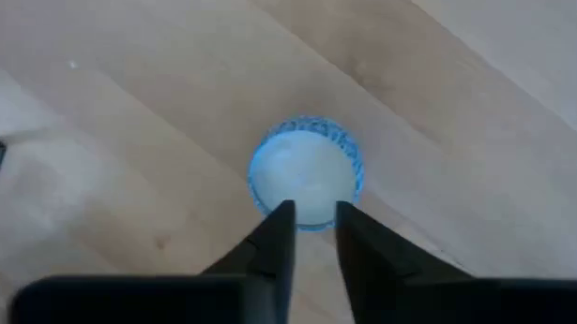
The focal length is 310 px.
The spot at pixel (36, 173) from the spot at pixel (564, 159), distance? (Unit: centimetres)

35.9

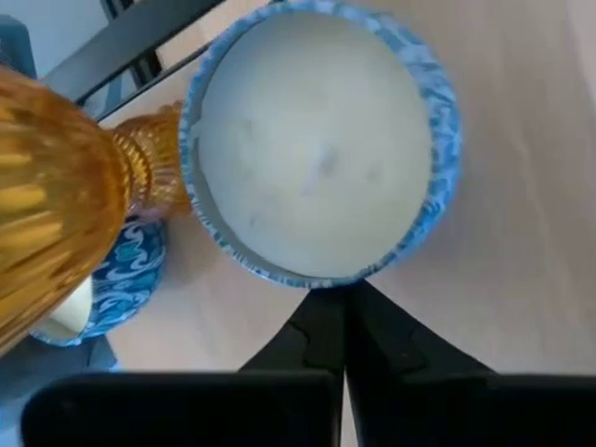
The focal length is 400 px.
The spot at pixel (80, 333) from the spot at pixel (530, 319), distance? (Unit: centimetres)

13.5

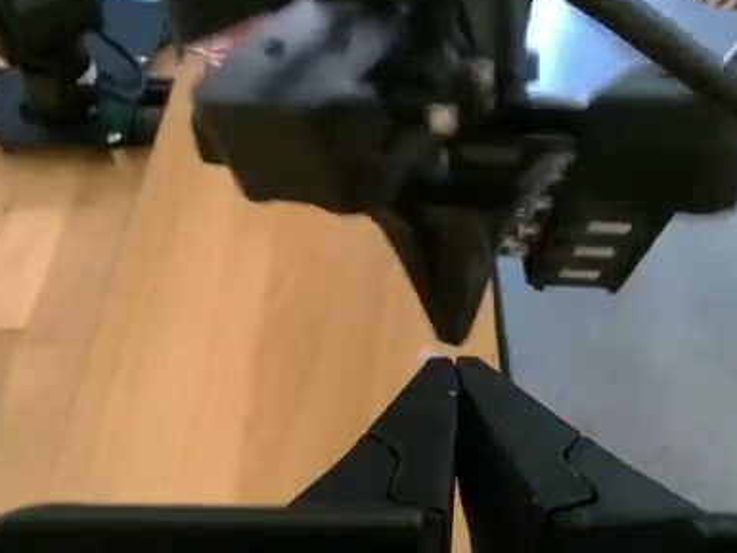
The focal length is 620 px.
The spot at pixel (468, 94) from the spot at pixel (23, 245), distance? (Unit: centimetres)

44.7

